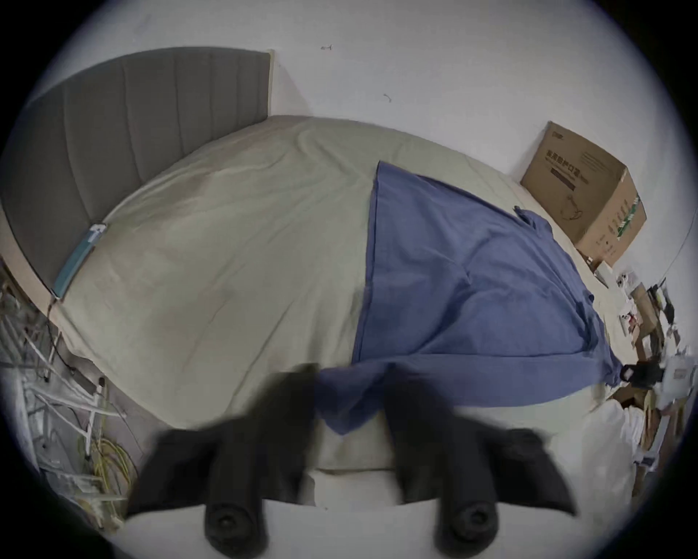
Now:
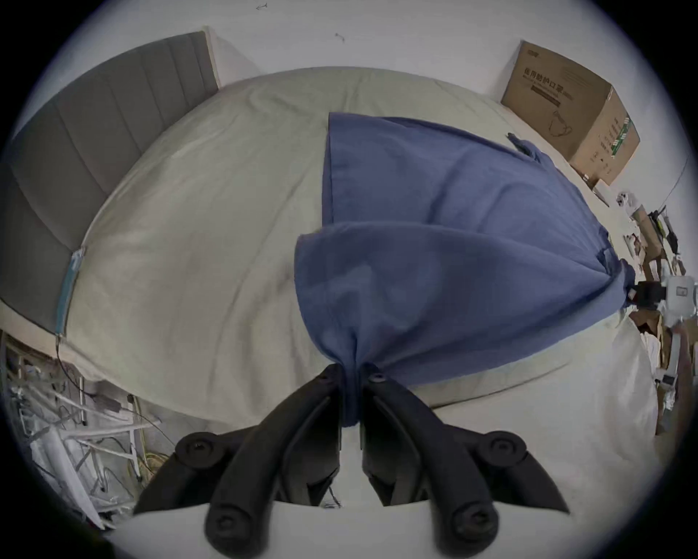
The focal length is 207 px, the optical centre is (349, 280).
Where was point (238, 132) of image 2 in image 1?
[284, 171]
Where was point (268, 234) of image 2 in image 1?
[306, 284]
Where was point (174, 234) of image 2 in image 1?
[210, 254]
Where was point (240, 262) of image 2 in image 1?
[277, 303]
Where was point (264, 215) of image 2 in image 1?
[304, 264]
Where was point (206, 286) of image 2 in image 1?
[238, 317]
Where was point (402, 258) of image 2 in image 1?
[421, 330]
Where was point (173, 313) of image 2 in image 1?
[198, 332]
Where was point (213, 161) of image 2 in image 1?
[257, 193]
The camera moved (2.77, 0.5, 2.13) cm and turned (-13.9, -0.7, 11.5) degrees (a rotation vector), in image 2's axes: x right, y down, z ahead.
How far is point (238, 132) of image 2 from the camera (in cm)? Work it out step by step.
Match in image 1: (284, 171)
Lens distortion: too large to triangulate
Depth ~ 25.4 cm
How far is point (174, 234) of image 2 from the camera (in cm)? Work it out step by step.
Match in image 1: (210, 254)
Lens distortion: too large to triangulate
Depth ~ 16.1 cm
